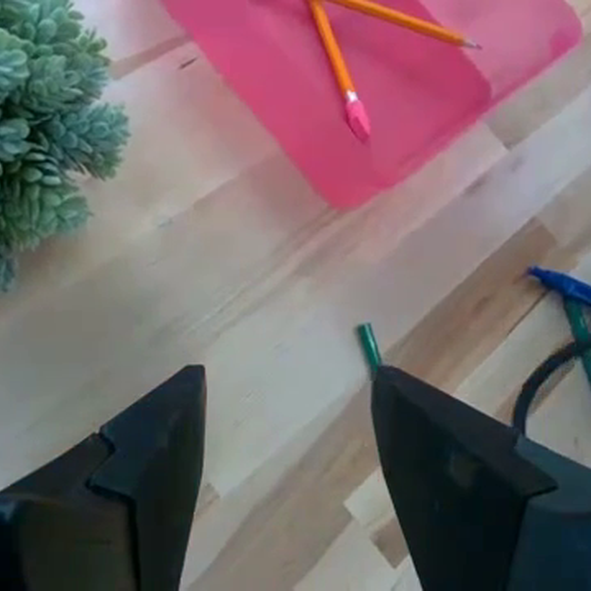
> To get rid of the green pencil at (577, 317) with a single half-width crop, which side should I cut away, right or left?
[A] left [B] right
B
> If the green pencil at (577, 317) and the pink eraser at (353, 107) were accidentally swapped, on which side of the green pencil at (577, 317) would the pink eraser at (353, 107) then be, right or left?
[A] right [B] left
A
